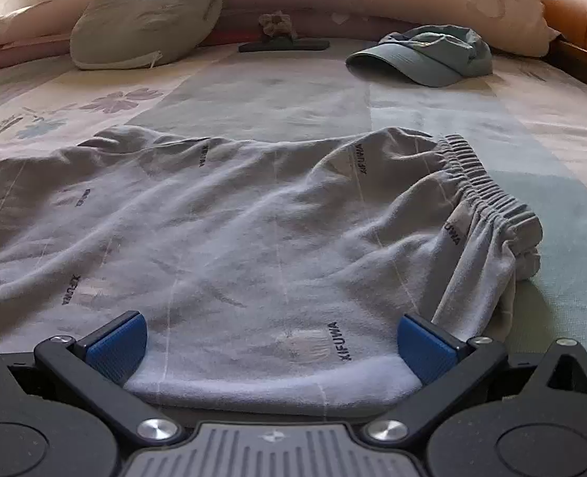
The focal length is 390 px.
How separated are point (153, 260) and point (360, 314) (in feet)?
0.329

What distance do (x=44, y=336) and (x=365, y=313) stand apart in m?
0.137

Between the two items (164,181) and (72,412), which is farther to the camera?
(164,181)

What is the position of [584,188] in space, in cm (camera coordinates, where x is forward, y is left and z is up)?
(23.6, -22.3, 3.5)

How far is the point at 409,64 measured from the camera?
455 mm

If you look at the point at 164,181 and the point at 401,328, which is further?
the point at 164,181

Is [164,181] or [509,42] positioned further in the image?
[509,42]

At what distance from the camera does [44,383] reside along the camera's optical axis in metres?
0.071

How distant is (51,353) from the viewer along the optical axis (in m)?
0.075

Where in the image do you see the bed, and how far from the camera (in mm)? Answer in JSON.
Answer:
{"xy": [576, 160], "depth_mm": 278}

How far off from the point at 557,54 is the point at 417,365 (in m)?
0.945

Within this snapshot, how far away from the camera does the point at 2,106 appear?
485mm

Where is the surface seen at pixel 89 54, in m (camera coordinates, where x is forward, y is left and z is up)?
(0.607, 0.383, 0.348)

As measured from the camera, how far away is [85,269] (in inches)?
6.82

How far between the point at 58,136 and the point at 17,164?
12.4cm

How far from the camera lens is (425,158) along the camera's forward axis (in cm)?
21.2

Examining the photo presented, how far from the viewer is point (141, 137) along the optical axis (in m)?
0.269

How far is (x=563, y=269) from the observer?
16.9 centimetres

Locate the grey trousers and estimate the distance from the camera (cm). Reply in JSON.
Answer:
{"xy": [209, 244], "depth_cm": 19.1}
